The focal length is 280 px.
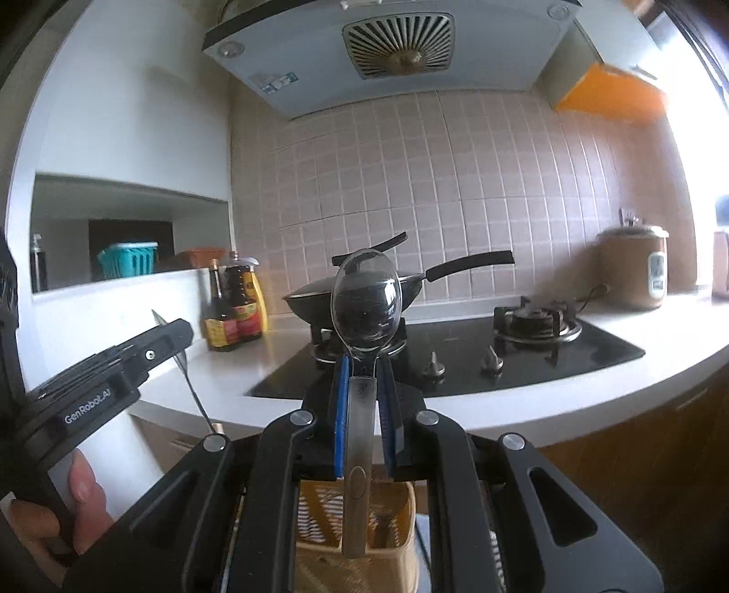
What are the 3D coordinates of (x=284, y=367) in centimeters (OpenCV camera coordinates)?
(-16.6, 15.0, 56.4)

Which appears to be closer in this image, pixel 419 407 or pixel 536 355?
pixel 419 407

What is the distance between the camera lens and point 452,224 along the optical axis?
82.2 cm

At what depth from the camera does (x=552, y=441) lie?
10.57 inches

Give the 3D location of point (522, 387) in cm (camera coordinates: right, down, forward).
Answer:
(23.3, 13.3, 34.9)

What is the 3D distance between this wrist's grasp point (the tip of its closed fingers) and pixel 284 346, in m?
0.67

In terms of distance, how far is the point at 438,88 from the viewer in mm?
737

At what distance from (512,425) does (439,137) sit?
0.84 metres

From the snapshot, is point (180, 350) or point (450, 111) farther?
point (450, 111)

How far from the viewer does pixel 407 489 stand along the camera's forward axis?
6.97 inches

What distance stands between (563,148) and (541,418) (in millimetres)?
924

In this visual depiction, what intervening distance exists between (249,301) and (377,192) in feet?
1.75

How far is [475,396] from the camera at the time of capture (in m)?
0.36

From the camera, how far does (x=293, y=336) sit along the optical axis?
0.85 metres

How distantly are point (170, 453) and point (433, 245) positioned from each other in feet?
3.00

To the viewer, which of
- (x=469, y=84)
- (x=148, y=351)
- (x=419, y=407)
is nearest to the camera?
(x=419, y=407)

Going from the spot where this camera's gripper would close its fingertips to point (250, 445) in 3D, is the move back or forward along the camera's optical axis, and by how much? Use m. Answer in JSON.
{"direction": "back", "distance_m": 0.055}

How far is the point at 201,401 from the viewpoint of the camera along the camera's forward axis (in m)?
0.43

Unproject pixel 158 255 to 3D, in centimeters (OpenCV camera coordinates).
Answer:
(-84.7, -17.1, 92.6)

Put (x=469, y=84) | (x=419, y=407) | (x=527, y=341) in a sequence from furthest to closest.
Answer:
(x=469, y=84)
(x=527, y=341)
(x=419, y=407)

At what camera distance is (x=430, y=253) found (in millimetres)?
850

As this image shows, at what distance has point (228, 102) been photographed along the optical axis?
2.809 feet

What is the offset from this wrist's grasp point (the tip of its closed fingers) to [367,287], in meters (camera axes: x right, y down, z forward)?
(0.001, -0.041, 0.008)

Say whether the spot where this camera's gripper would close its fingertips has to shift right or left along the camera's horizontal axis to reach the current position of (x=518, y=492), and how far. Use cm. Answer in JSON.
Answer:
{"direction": "right", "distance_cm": 3.8}

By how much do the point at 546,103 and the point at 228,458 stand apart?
3.915ft

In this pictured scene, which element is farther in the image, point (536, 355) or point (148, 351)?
point (536, 355)

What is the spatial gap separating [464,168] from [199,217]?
1.00 m
